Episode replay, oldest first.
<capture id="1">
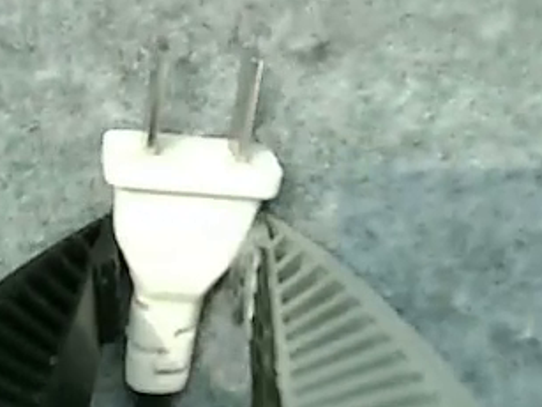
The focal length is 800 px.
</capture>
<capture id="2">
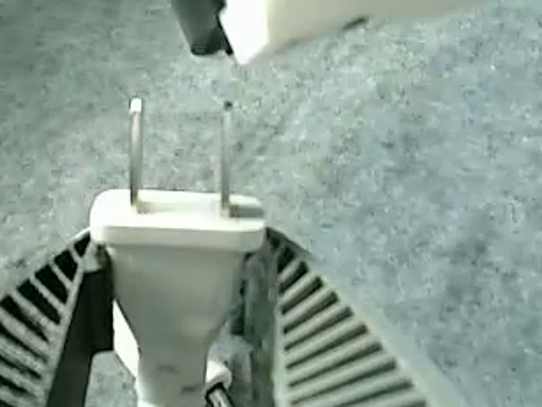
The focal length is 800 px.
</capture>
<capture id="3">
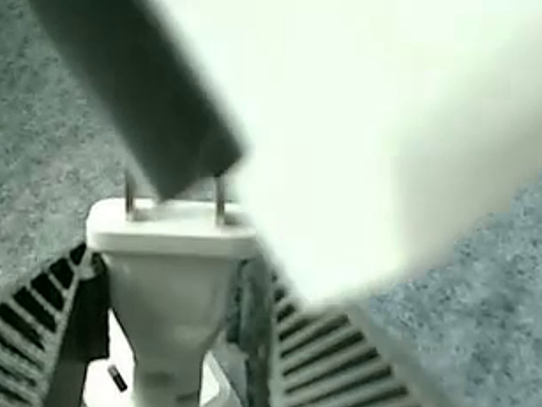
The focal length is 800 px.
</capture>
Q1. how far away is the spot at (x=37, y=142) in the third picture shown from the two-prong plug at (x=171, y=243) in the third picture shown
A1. 6.0 inches

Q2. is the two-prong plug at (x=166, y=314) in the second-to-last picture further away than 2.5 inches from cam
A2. Yes

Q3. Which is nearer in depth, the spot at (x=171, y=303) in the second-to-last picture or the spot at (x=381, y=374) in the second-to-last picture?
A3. The spot at (x=381, y=374) in the second-to-last picture

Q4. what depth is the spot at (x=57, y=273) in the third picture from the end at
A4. 4.3 inches

